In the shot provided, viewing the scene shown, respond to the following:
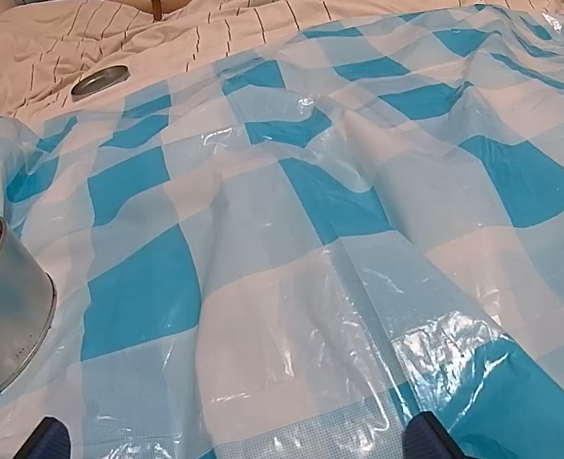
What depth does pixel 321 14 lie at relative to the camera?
0.621 m

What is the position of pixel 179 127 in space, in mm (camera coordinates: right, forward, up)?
(-75, 309, 79)

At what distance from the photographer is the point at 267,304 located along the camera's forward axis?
0.471 ft

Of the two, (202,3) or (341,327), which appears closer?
(341,327)

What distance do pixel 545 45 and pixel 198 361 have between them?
0.542m

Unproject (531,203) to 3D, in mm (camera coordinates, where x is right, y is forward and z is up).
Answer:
(113, 169, 16)

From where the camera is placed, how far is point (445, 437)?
87 mm

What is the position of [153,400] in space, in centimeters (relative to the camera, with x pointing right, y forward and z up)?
(-4.6, 13.8, -6.0)

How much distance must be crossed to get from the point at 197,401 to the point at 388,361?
0.212 feet

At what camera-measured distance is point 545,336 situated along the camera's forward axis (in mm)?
123

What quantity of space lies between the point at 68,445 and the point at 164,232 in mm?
118

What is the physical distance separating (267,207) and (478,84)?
18.4 centimetres

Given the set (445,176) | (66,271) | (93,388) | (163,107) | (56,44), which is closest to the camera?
(93,388)

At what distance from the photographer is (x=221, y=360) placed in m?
0.135

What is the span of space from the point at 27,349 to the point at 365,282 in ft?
0.517

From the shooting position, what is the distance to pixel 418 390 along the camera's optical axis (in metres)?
0.114

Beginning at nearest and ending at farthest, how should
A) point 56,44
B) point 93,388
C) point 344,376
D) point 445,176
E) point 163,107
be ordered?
point 344,376 < point 93,388 < point 445,176 < point 163,107 < point 56,44

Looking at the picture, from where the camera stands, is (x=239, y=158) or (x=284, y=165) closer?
(x=284, y=165)

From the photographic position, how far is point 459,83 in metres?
0.278

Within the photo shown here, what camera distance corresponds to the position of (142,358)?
15.1cm

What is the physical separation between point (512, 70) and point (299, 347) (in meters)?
0.267

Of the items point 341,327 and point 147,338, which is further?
point 147,338

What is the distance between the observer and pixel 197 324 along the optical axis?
15.8 centimetres
